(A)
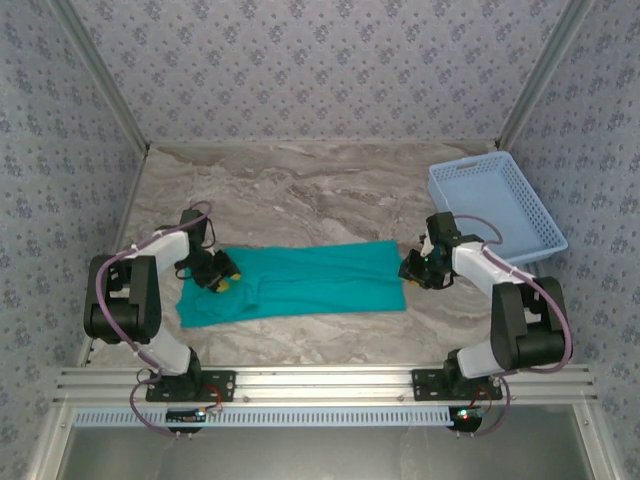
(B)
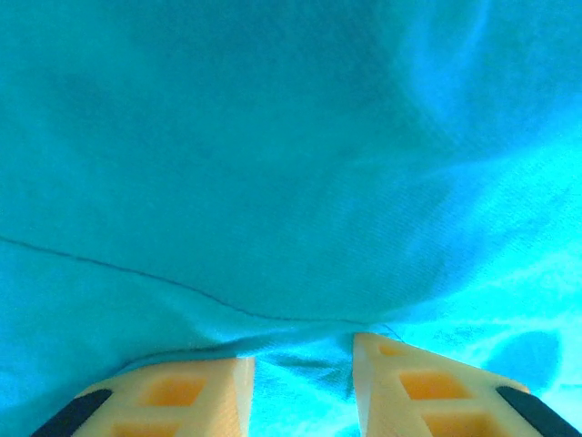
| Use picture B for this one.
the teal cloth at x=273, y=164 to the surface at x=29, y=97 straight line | 3.8 centimeters |
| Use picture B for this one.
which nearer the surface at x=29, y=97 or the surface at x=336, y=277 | the surface at x=29, y=97 |
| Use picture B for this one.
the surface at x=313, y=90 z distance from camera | 6.3 centimeters |
